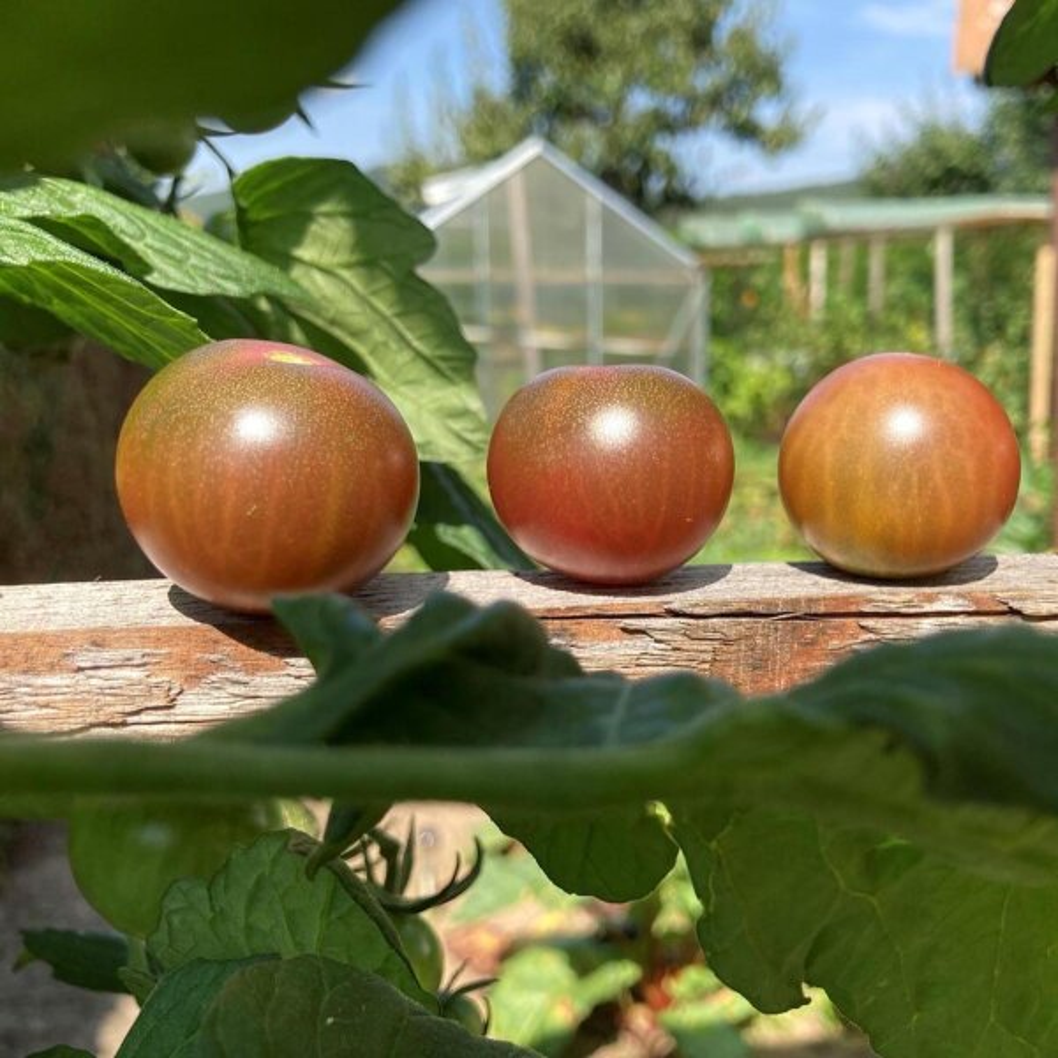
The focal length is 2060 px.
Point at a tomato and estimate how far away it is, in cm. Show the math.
Pixel: (265, 475)
Opposite edges: (120, 454), (417, 496)
Apparent size = √((417 - 120)² + (496 - 454)²) = 300 px
Real size ≈ 6.4 cm
Distance from the camera = focal length · real size / apparent size = 2060 · 6.4 / 300 = 43.9 cm
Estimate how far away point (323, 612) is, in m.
0.378
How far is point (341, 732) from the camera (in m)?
0.372
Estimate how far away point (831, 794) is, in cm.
37.0
